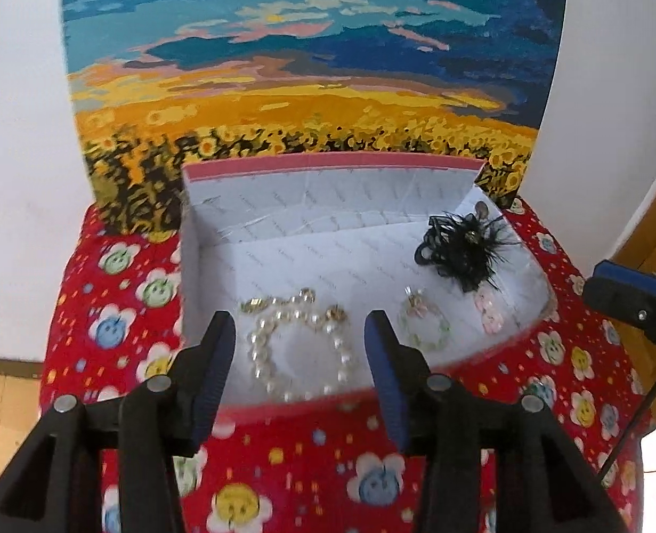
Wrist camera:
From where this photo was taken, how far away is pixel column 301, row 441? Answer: ~18.8 cm
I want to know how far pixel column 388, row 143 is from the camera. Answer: ~28.7 cm
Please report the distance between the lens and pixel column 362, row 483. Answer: ~17.5 cm
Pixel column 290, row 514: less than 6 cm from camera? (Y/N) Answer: N
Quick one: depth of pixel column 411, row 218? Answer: ~33.4 cm
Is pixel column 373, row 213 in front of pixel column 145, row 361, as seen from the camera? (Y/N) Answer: N
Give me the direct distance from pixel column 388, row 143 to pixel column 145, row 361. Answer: ~27.6 cm
